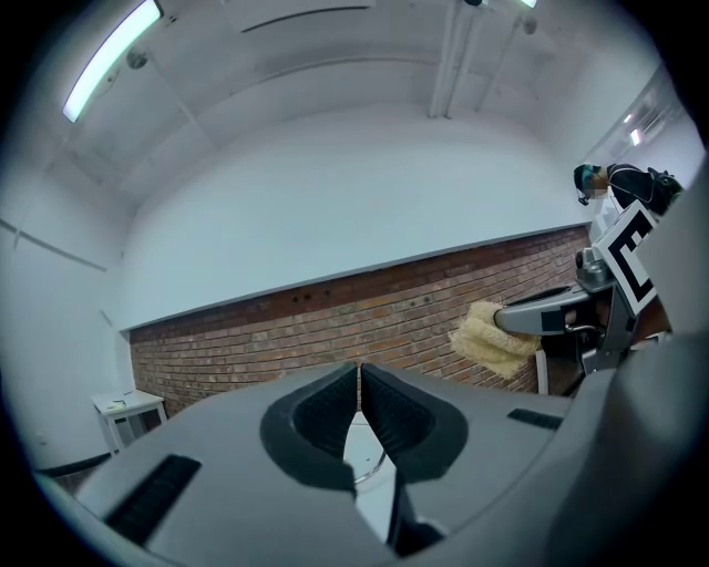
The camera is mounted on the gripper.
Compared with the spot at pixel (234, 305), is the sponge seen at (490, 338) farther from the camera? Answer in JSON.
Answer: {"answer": false}
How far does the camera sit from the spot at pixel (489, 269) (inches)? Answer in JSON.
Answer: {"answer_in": 35.8}
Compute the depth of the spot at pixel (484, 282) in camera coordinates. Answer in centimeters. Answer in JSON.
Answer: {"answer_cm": 89.0}
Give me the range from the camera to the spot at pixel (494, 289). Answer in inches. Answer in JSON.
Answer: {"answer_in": 34.5}
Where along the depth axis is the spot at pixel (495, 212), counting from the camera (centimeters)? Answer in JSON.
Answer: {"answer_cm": 84.9}
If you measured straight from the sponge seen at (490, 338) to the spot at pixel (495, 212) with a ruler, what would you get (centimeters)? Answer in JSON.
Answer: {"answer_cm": 113.8}
